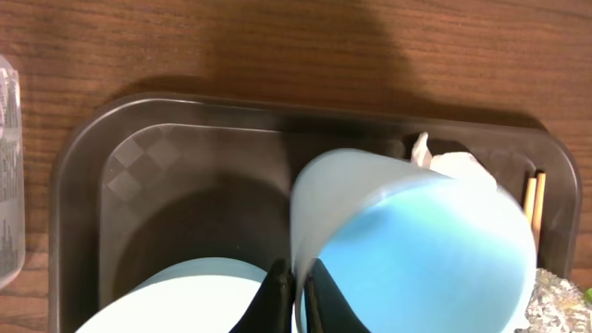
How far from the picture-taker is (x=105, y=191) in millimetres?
149

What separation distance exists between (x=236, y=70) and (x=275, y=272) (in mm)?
112

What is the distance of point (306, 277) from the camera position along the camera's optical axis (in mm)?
81

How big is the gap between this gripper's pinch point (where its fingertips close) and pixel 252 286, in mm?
32

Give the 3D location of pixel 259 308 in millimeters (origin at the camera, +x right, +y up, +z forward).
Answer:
(-8, -30, 64)

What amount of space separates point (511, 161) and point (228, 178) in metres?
0.18

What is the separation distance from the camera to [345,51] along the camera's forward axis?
16.8cm

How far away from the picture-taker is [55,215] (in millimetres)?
135

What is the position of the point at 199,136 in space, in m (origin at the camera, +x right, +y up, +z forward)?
(-0.051, 0.016, 0.155)

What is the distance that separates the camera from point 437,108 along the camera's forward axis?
0.602 ft

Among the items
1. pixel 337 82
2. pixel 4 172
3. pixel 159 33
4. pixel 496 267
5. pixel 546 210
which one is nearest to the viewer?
pixel 496 267

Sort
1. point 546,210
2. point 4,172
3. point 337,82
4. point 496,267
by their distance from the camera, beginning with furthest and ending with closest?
point 546,210 > point 337,82 > point 4,172 > point 496,267

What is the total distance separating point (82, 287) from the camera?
14.5 centimetres

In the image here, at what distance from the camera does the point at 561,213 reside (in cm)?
20.0

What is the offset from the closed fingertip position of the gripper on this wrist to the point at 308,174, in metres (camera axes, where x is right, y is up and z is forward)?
(0.006, 0.030, 0.058)

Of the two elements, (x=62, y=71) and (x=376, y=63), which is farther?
(x=376, y=63)

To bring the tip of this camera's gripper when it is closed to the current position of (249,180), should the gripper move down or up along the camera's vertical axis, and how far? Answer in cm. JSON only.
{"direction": "up", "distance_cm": 2.6}

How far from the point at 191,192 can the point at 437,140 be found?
14.3 cm

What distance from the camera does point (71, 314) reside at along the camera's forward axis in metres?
0.14

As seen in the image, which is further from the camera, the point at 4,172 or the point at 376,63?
the point at 376,63

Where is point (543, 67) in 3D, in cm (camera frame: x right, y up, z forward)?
(16.2, 6.6, 19.7)

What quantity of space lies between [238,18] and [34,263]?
0.523 ft

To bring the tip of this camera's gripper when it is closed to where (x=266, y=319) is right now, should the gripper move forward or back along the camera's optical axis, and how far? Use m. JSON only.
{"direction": "back", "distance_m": 0.035}

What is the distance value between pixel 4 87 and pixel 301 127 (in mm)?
130

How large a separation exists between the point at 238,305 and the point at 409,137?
12.8cm

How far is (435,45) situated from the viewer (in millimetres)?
179
